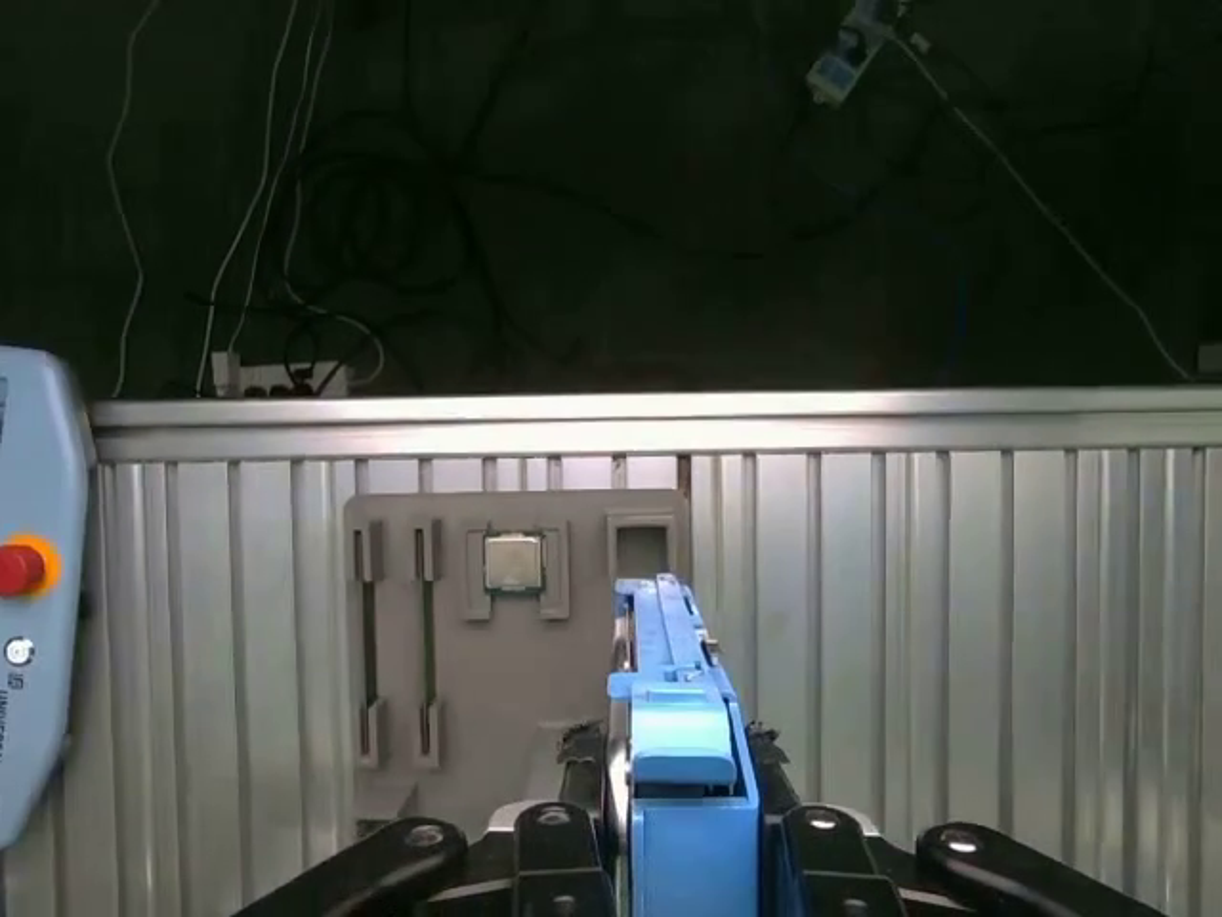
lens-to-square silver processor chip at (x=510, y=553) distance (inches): 18
